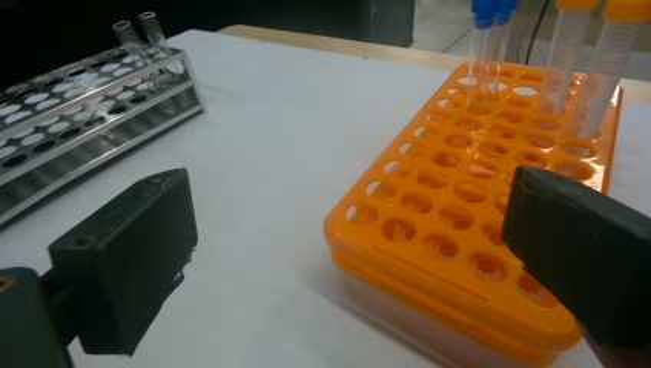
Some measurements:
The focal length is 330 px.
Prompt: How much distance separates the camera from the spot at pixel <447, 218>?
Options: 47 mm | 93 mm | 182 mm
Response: 182 mm

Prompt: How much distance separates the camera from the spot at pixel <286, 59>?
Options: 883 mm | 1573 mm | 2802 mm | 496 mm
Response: 496 mm

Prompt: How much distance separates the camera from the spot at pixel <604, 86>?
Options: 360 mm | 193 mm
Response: 193 mm

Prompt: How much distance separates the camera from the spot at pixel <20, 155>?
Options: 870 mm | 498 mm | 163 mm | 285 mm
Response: 285 mm

